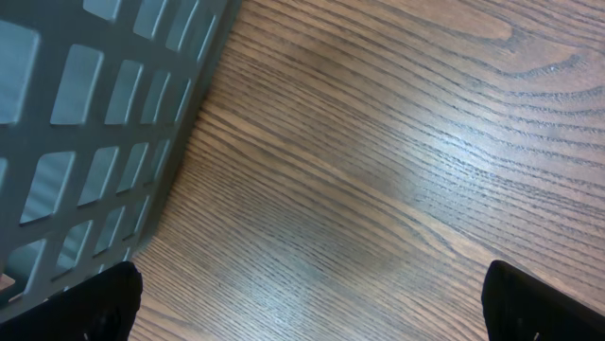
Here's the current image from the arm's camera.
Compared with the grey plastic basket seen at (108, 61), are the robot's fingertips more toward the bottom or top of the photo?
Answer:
bottom
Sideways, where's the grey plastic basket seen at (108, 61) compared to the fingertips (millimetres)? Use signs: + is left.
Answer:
+69
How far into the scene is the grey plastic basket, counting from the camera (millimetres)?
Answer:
108
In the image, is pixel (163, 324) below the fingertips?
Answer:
yes
